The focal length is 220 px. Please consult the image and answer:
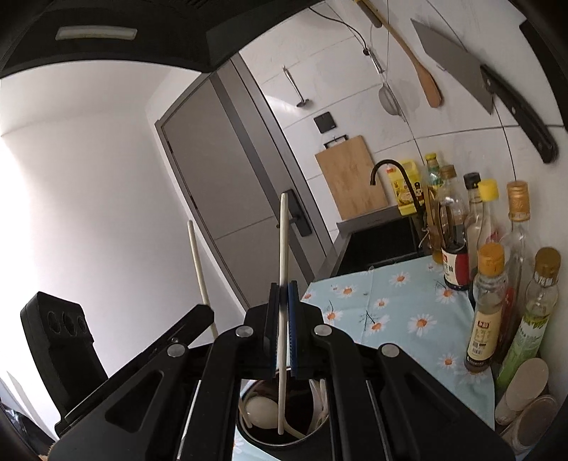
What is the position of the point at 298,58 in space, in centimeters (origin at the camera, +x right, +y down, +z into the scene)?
(8.8, -91.0, 84.3)

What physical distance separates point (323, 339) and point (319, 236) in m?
1.16

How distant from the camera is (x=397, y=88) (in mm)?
602

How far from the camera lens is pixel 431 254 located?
20.60 inches

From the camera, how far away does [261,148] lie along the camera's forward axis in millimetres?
1165

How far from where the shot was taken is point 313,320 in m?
0.09

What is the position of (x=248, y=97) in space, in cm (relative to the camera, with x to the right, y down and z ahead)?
(-18.9, -79.1, 105.9)

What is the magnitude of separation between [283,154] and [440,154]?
80.4cm

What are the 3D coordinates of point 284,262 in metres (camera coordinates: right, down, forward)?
(0.002, 0.016, 0.129)

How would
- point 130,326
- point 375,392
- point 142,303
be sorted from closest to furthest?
point 375,392
point 130,326
point 142,303

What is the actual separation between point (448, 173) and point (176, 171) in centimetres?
168.1

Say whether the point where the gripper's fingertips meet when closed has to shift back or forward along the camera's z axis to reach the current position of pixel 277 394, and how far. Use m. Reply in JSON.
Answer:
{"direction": "forward", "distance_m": 0.068}

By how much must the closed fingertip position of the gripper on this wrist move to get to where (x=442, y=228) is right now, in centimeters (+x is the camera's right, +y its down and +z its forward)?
(31.9, -5.0, 21.9)

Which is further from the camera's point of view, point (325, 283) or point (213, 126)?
point (213, 126)

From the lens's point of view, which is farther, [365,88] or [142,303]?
[142,303]

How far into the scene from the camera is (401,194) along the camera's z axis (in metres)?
0.87

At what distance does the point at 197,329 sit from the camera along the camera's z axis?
0.463 feet

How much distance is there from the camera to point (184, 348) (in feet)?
0.22

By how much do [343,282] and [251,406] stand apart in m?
0.52

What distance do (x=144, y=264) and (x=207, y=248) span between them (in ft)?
1.76

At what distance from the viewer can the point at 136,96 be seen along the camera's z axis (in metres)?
1.26

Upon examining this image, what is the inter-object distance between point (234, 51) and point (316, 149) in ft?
2.32

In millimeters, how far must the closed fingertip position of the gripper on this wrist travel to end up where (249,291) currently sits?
1603

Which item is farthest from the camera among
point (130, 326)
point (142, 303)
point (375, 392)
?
point (142, 303)

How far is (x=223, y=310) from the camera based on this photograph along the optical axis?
163.6cm

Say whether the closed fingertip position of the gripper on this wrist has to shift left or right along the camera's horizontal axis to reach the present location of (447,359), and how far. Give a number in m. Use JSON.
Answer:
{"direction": "right", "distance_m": 0.266}

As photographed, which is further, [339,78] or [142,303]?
[142,303]
